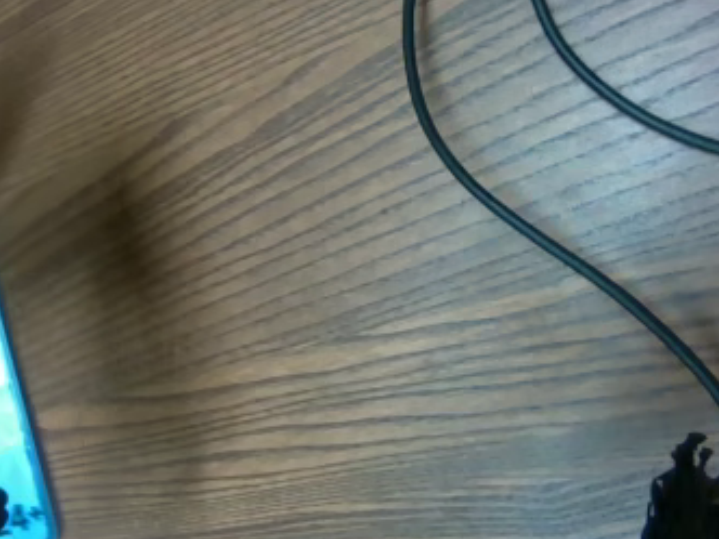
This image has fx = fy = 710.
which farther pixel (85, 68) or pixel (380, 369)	pixel (85, 68)
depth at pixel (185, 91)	0.329 metres
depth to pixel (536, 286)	0.274 metres
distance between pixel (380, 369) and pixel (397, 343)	0.014 metres
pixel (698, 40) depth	0.249 metres
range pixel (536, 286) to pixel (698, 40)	0.104 metres
